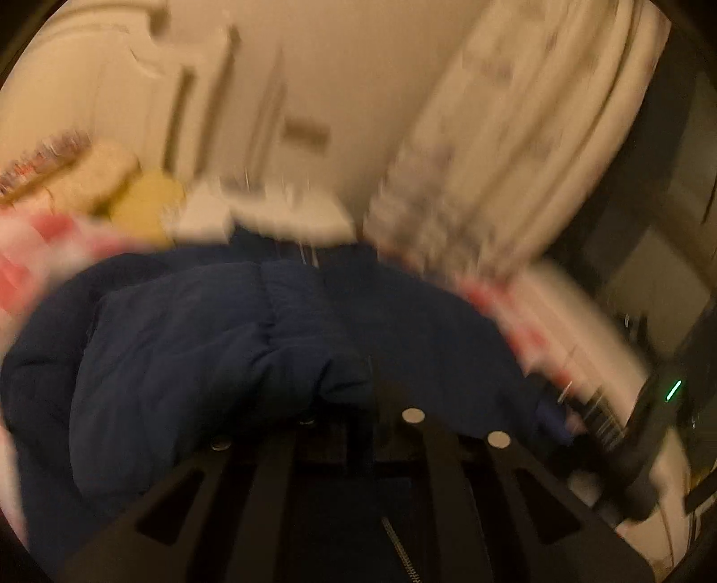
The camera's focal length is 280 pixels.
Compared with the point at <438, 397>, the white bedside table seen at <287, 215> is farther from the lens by 56.1 cm.
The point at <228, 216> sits 64.4 cm from the camera.
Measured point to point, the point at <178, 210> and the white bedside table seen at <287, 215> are 31.5 cm apart.
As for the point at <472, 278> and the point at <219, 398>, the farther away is the point at <472, 278>.
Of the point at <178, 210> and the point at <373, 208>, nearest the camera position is the point at <178, 210>.
